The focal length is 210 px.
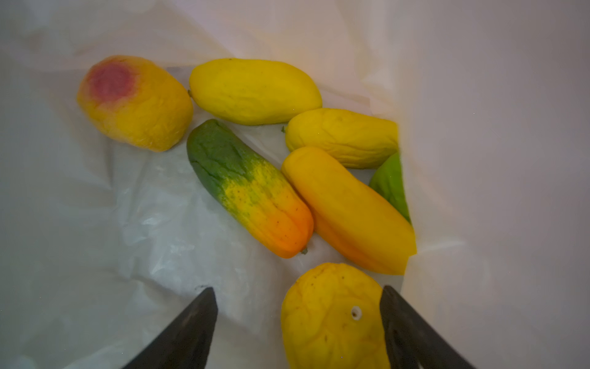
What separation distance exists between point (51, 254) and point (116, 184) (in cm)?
5.5

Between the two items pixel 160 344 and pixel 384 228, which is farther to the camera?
pixel 384 228

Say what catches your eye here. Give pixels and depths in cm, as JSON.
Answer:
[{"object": "round yellow pc", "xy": [332, 315], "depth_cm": 10.9}, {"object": "plastic bag", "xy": [144, 223], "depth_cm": 16.0}]

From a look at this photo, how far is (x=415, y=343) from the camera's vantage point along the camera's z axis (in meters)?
0.066

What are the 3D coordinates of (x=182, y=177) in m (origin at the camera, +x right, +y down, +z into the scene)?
(-0.099, -0.002, 0.181)

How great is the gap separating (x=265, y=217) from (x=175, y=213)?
0.080 metres

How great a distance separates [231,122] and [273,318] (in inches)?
6.70

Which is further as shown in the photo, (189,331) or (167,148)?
(167,148)

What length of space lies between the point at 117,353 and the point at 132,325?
0.046ft

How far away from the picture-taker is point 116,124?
14.2cm

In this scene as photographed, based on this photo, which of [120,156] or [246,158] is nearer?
[246,158]

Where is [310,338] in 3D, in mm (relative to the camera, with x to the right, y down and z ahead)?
(7, 76, 105)

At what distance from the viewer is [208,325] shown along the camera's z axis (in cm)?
8.8

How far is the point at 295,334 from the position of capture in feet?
0.361

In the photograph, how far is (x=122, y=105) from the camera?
0.138 meters

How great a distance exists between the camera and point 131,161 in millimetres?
177

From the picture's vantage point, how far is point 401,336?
7.6 cm

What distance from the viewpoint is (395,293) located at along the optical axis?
85mm
